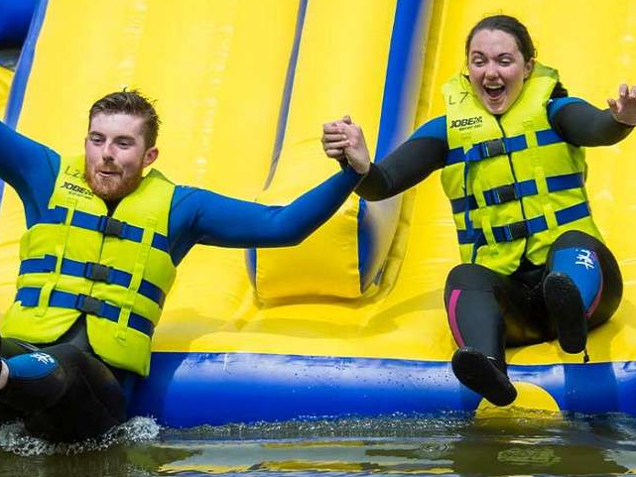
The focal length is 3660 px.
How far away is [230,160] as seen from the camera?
9.24 metres

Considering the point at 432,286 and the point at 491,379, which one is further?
the point at 432,286

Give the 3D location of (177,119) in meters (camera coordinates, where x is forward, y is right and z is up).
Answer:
(9.46, -0.36, 0.31)

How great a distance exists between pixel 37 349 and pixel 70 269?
0.30 metres

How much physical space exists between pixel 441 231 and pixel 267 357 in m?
1.28

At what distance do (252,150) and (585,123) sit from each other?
5.92 feet

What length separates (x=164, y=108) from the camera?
9.52 metres

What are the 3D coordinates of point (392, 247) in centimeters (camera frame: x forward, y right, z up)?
(864, 18, -2)

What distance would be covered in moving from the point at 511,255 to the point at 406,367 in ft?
1.29

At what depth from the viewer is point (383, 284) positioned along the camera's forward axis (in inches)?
331

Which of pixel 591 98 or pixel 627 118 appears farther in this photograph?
pixel 591 98

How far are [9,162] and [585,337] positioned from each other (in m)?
1.30

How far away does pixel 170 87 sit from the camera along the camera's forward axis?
31.4 feet

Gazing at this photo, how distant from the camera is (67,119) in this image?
933 centimetres

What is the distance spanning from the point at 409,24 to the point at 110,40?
3.54 feet

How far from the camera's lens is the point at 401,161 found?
7.74 meters

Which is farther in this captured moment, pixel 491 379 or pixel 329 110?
pixel 329 110

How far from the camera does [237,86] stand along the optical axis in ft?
31.4

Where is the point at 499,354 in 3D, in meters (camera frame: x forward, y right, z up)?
(7.24, 0.36, -0.23)

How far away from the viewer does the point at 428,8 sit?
9281mm

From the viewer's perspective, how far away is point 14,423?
738cm
